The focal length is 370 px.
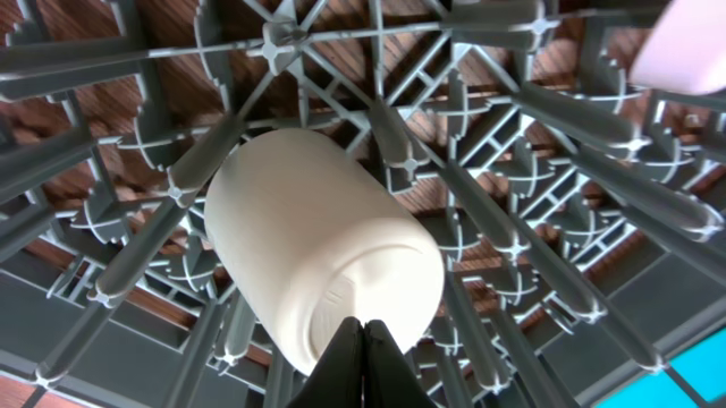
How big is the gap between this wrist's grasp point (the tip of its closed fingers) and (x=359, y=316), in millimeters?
18

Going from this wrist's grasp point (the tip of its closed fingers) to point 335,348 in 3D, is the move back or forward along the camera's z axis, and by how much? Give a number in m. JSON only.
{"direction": "back", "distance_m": 0.020}

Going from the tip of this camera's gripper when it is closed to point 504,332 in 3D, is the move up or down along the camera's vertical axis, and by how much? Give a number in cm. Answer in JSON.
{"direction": "down", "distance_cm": 5.1}

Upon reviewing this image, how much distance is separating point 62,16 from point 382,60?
150 mm

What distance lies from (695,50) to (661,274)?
20.0cm

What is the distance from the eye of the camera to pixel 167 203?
18.2 centimetres

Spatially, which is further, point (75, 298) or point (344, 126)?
point (75, 298)

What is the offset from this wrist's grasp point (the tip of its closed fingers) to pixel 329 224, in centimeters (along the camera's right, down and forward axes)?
(-1.0, -2.8, 1.8)

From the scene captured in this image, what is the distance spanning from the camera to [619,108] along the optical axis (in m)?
0.18

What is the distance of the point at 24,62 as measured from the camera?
0.12 meters

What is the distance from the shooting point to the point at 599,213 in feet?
0.72

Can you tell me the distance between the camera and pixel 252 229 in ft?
0.41

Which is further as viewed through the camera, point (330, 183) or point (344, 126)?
point (344, 126)

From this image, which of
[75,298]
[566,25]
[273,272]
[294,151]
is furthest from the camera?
[75,298]

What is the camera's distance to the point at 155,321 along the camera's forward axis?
246 mm

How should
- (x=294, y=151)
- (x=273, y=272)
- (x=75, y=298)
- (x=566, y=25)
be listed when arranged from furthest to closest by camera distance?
(x=75, y=298) > (x=566, y=25) > (x=294, y=151) > (x=273, y=272)

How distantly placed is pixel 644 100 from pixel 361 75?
15.4 cm

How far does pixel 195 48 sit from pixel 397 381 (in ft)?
0.54

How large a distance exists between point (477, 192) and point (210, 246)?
0.15 m

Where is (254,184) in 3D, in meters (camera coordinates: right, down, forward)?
(-0.041, -0.008, 0.137)

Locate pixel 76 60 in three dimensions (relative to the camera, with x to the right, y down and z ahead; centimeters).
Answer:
(-10.6, -5.3, 13.4)

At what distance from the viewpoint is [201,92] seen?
0.613 feet

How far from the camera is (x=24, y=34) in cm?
15.2

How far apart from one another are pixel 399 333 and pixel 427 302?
0.54 inches

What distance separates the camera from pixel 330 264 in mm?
107

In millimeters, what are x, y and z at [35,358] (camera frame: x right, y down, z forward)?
(-170, 80, 189)

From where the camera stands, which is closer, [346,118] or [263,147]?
[263,147]
